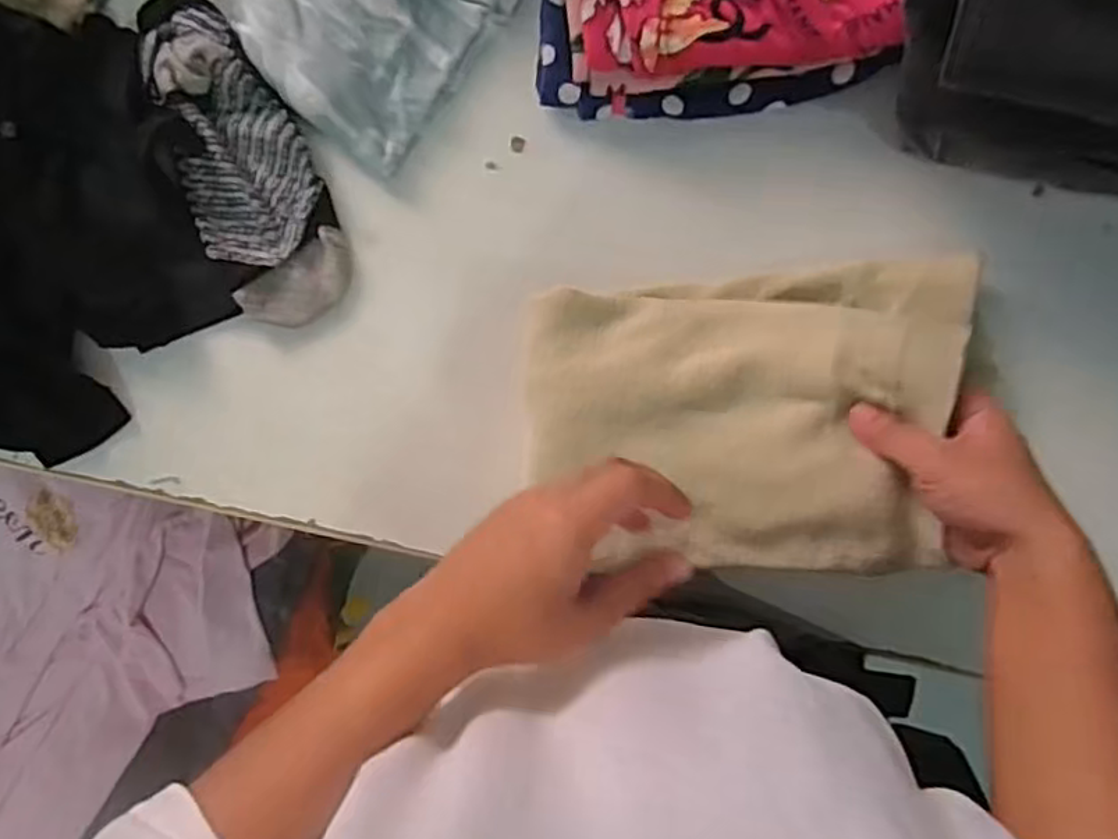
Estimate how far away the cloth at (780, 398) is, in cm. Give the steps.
Opposite edges: (524, 386), (962, 386)
True span ≈ 23.9 cm
Span in the image = 962 - 524 = 438 px
Focal length ≈ 840 px
Distance from the camera = focal length · true span / span in the image = 840 · 23.9 / 438 = 45.8 cm
